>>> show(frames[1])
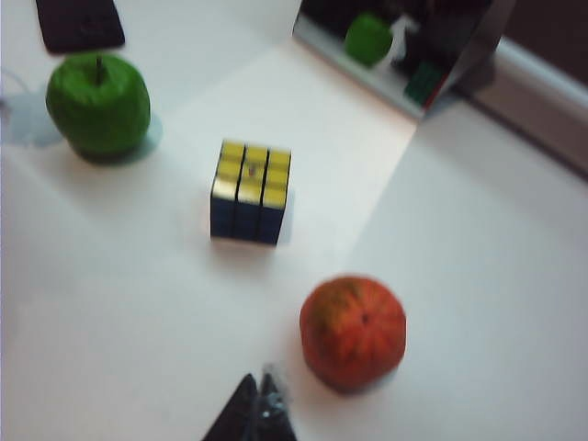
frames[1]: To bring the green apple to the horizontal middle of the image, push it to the right.
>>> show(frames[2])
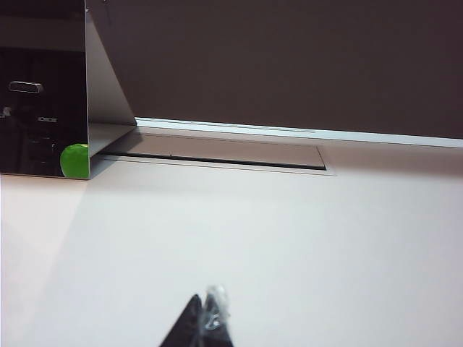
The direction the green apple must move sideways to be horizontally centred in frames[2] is right.
